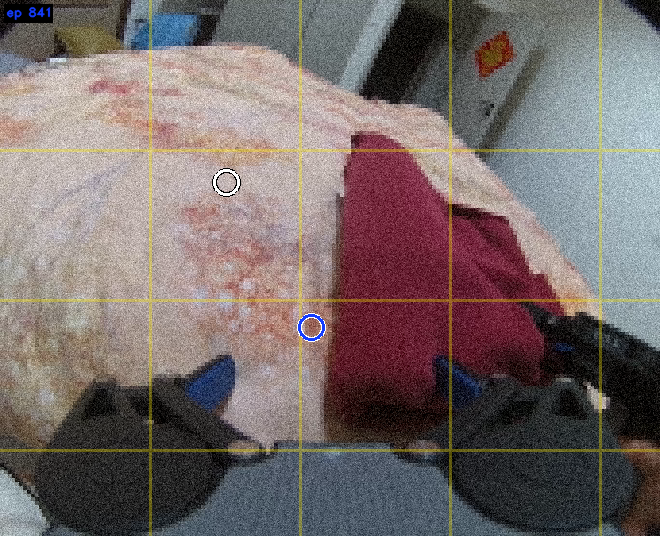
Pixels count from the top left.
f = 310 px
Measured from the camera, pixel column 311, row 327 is 17.4 cm away.
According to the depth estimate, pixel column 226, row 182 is 24.7 cm from the camera.
